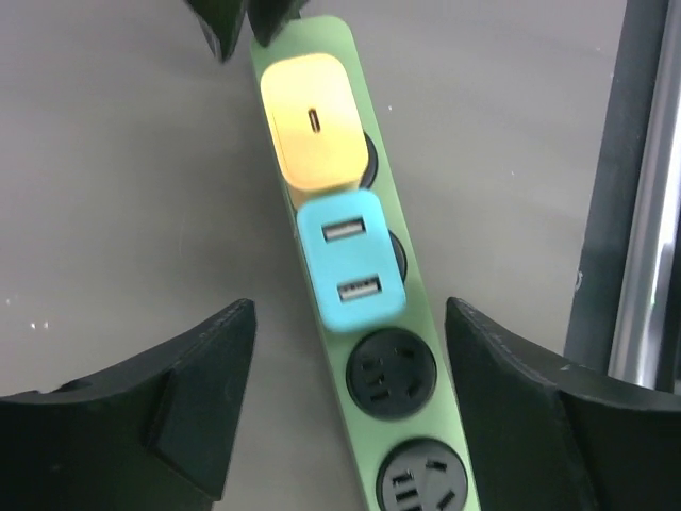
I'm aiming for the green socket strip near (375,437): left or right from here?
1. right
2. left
1.
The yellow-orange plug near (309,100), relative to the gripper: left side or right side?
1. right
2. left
2.
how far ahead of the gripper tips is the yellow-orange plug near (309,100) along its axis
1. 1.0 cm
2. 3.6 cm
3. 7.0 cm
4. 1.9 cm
2.
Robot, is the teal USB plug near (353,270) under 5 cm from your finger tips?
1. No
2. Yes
2.
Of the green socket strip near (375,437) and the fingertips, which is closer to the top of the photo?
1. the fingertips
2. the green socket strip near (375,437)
1.
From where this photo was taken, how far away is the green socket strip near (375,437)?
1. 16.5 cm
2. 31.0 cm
1.
